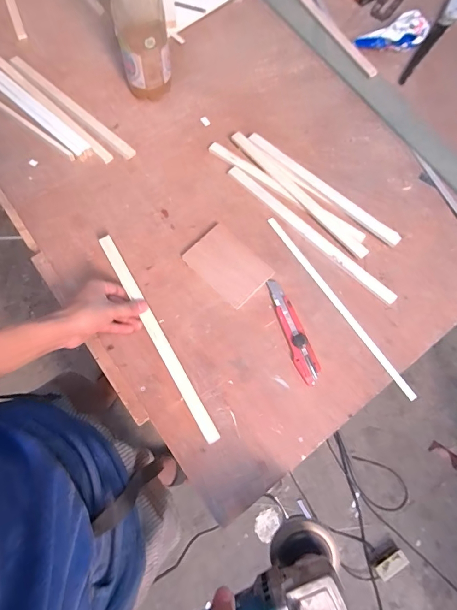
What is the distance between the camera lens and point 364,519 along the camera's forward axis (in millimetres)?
1258

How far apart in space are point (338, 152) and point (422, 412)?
41.79 inches

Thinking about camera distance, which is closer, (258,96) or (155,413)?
(155,413)

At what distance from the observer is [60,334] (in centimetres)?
45.4

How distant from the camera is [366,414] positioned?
133.1 cm

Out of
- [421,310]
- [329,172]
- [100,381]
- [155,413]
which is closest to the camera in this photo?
[155,413]

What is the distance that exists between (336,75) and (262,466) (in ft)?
2.402

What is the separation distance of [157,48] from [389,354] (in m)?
0.624

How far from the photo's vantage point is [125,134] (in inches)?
26.42

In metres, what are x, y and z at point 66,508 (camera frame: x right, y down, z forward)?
(-0.167, 0.206, 0.372)

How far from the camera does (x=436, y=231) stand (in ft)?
2.069

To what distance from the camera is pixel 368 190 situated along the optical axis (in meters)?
0.649

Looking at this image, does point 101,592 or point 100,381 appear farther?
point 100,381

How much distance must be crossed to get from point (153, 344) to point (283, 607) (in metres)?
0.335

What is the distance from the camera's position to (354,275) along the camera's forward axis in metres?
0.599

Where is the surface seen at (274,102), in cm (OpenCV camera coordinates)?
(8.9, -40.2, 70.0)

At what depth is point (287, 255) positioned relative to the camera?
61.0cm

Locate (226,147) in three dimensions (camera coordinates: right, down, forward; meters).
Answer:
(-0.005, -0.298, 0.664)

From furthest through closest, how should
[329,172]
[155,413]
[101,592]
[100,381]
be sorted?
1. [100,381]
2. [329,172]
3. [155,413]
4. [101,592]

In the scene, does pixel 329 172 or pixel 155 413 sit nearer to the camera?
pixel 155 413

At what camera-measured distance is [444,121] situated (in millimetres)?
704

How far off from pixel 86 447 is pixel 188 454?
141 millimetres

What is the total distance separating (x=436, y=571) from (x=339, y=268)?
46.29 inches
